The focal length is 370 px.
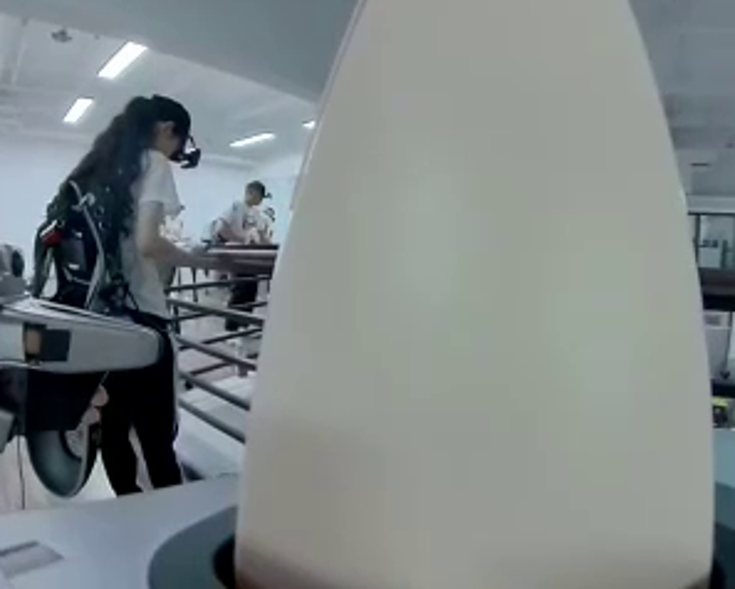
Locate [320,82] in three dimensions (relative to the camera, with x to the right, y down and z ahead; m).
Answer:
(-0.429, -1.634, 2.760)

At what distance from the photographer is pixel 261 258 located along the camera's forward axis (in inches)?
48.28

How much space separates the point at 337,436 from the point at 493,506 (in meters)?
0.027

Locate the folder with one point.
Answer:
[486,280]

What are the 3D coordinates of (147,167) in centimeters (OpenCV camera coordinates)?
(-65.4, -35.5, 104.4)

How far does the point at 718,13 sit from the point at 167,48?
4.260 m

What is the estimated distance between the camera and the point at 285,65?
2494mm

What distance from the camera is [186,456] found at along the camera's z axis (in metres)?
1.593

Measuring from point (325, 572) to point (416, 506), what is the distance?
0.87 inches

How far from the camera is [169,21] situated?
6.041ft

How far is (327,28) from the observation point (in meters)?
2.511

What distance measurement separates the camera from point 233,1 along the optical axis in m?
2.006

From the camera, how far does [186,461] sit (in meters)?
1.556

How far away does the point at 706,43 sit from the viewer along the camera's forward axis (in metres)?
2.191
